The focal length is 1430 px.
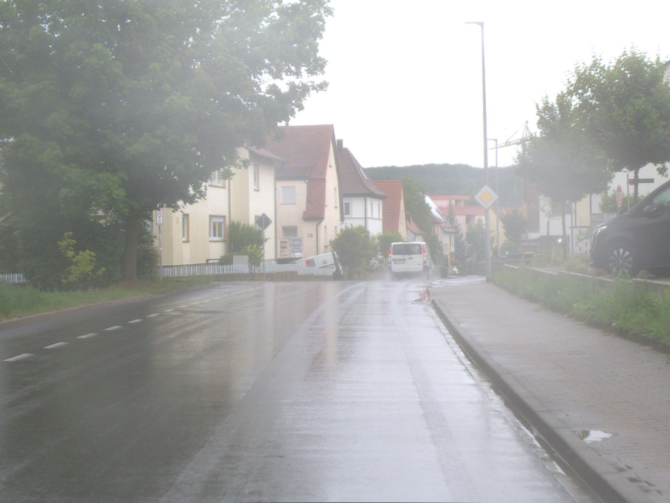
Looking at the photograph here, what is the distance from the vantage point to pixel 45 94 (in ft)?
126

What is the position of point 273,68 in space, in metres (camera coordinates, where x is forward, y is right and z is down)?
(43.40, -1.85, -5.48)

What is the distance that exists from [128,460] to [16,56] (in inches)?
1213

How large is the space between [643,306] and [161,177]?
80.9ft

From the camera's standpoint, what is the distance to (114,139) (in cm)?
4110

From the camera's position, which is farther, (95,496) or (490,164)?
(490,164)

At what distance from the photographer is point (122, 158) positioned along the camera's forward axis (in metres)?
46.0

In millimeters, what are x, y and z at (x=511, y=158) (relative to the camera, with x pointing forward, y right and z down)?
(45101, 5564, -2896)

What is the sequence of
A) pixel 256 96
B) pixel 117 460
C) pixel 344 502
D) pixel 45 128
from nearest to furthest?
1. pixel 344 502
2. pixel 117 460
3. pixel 45 128
4. pixel 256 96

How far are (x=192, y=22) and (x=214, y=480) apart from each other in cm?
3620

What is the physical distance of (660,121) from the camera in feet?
95.1

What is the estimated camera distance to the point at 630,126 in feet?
96.9

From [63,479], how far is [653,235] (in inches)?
733

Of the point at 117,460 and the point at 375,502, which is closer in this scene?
the point at 375,502

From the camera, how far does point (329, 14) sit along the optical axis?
43.5 meters

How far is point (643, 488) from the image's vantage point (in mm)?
8190

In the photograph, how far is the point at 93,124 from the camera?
38.7 metres

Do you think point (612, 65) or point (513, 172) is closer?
point (612, 65)

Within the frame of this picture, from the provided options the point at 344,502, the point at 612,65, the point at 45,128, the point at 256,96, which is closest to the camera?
the point at 344,502

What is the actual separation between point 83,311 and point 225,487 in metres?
18.9

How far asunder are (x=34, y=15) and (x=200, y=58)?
4856 mm

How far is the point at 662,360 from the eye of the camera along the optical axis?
15482 millimetres

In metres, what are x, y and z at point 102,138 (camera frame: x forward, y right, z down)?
(39.61, -6.40, -3.10)
